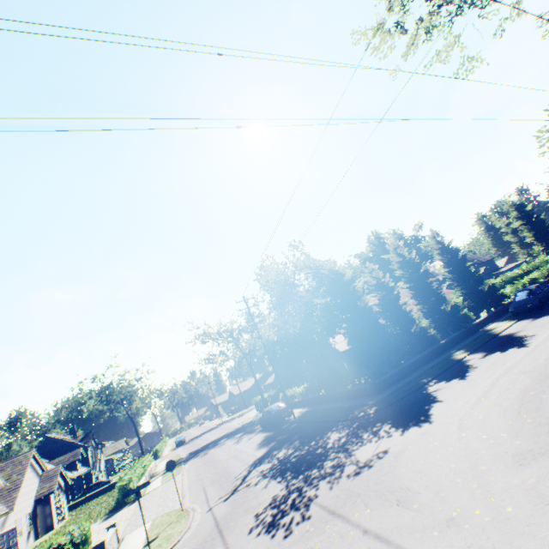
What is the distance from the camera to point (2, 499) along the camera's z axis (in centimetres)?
2373

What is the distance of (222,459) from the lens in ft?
71.1

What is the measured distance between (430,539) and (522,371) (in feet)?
29.9

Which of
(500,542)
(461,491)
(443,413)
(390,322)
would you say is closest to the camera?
(500,542)

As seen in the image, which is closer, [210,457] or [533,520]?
[533,520]

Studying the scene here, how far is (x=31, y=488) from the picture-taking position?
27094 millimetres

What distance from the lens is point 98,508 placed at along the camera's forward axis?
26562 millimetres

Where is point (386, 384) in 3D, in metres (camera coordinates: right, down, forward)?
(7.61, 7.50, 18.67)

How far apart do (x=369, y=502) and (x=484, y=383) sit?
785cm

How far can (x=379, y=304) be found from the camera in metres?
23.9

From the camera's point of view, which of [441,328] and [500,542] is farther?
[441,328]

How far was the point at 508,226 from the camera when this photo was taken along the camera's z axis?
74.5 meters

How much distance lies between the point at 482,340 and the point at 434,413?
11598 mm

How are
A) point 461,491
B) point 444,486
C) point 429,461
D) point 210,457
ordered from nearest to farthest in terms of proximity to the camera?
point 461,491 → point 444,486 → point 429,461 → point 210,457

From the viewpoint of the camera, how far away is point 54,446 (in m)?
45.3

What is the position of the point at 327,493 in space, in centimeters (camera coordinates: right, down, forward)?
(167, 692, 866)

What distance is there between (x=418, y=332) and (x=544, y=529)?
19.1 metres

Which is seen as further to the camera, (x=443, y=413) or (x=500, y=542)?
(x=443, y=413)

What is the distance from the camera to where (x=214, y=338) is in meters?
48.3

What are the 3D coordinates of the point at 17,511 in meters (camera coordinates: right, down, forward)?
(-22.54, 20.81, 24.08)

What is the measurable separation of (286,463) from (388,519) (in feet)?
27.2

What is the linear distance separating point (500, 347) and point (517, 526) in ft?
46.6

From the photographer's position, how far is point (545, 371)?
9953mm
